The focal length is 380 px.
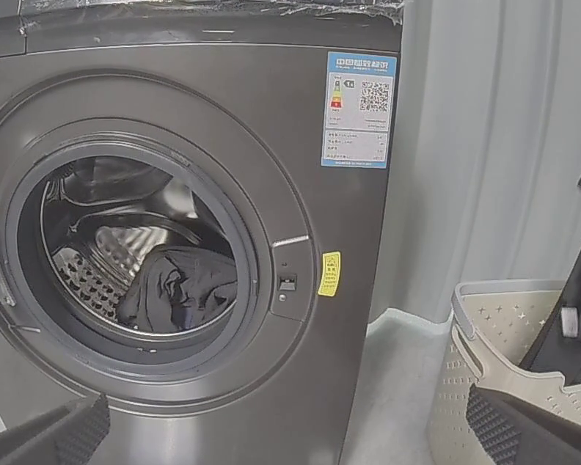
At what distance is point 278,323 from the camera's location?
0.450 m

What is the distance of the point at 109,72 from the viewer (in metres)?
0.332

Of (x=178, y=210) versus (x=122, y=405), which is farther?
(x=178, y=210)

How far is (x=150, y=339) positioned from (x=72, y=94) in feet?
1.190

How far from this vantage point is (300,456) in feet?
1.803

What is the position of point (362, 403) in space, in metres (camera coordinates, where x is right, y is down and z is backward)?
(0.166, 0.399, -0.842)

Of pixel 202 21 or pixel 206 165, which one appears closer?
pixel 202 21

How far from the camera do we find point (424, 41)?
0.851 metres

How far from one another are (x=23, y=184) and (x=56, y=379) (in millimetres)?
295

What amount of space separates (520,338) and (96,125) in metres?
0.841

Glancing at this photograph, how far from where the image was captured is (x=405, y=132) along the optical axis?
0.908 m

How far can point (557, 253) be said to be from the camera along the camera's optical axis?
3.451ft

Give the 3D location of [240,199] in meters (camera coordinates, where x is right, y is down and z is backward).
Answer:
(-0.053, -0.035, -0.394)

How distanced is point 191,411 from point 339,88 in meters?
0.465

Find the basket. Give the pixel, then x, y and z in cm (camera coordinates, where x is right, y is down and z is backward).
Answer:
(516, 380), at (30.9, 20.6, -46.2)

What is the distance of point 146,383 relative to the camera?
48.9 centimetres

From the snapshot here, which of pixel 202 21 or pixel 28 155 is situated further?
pixel 28 155

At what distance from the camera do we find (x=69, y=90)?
1.117ft
